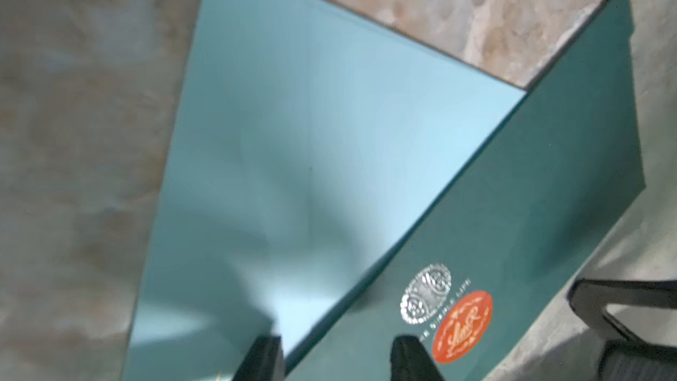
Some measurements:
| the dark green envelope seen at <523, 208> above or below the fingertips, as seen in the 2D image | Above. |
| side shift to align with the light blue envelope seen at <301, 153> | 8 millimeters to the left. |
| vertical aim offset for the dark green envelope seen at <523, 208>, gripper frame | 8 millimeters up. |
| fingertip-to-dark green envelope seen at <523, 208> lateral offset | 71 millimeters to the right. |
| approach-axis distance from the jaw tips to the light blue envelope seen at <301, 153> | 10 millimeters. |
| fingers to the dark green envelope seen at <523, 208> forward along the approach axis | 48 millimeters. |
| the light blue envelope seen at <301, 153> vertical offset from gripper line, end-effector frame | 50 millimeters up. |
